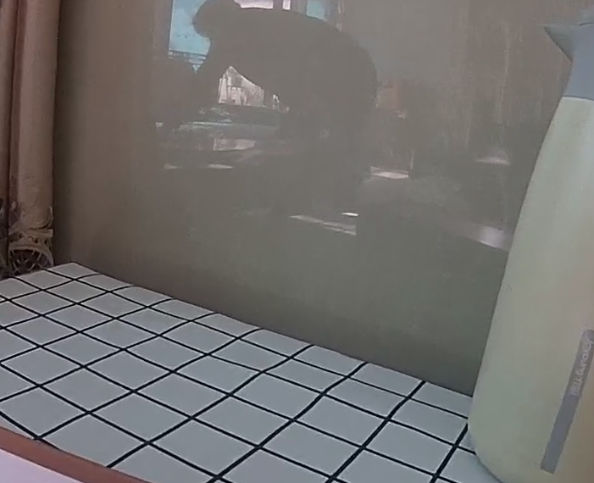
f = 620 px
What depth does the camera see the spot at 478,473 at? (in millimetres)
Roughly 340 mm.
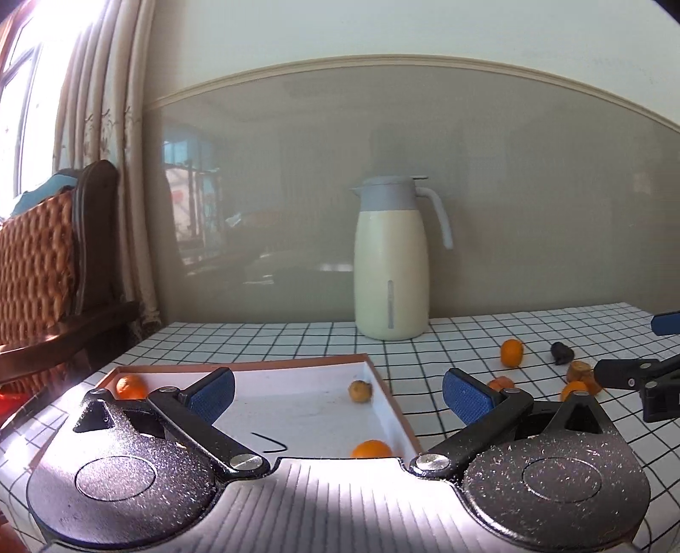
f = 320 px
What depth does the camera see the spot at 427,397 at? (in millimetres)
Roughly 358 mm.
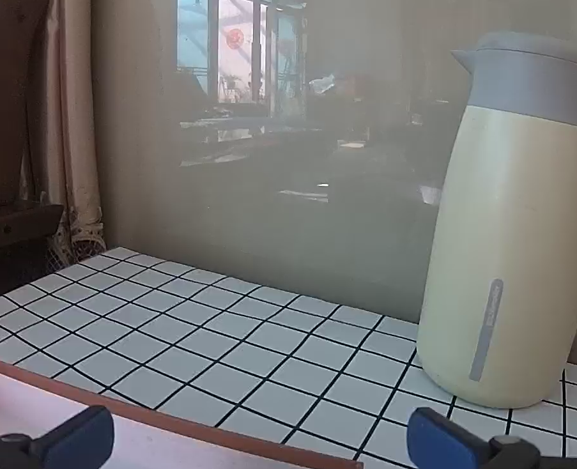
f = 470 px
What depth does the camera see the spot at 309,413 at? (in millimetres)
Roughly 323 mm.
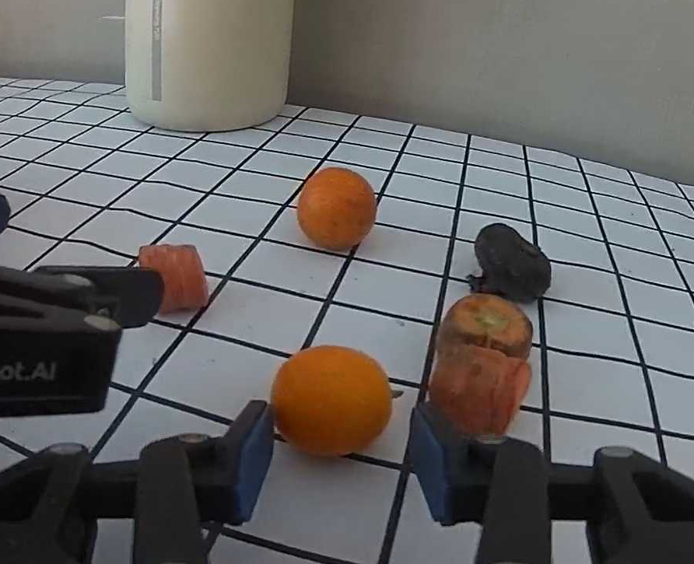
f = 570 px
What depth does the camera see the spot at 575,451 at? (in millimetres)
Roughly 186 mm.
